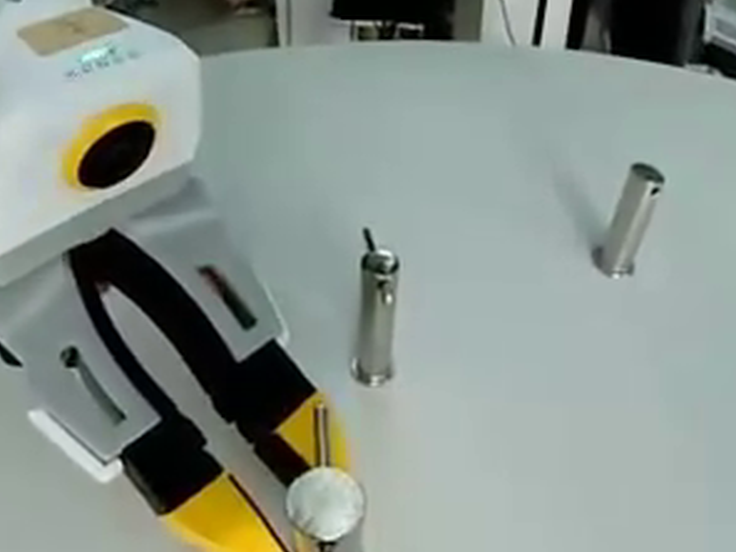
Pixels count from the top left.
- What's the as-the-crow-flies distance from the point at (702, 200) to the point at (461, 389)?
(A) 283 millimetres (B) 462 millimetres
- (A) 283 millimetres
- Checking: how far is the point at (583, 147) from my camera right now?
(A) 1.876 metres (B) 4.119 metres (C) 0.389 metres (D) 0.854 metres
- (C) 0.389 metres
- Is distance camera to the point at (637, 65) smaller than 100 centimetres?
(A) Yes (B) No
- (A) Yes
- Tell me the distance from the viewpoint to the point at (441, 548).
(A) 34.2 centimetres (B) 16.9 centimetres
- (B) 16.9 centimetres
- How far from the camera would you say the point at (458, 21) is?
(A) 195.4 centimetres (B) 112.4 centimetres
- (A) 195.4 centimetres
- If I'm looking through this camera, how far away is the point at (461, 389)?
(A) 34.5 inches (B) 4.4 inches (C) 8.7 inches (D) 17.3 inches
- (C) 8.7 inches
